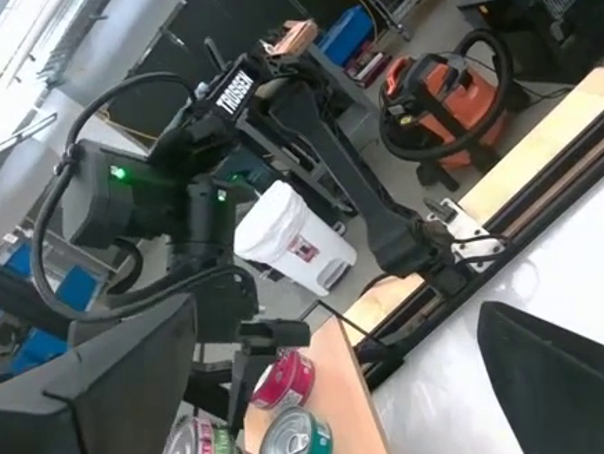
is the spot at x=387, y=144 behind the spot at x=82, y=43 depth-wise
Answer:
nope
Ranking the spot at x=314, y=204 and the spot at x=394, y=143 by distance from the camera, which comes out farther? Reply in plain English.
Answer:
That would be the spot at x=314, y=204.
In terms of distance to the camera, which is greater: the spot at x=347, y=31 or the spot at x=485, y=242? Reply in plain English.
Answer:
The spot at x=347, y=31 is further away.
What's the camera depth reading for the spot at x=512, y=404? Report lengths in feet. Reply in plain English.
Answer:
Roughly 0.3 feet.
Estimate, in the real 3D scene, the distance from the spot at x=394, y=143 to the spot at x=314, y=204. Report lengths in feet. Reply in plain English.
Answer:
Close to 2.8 feet.
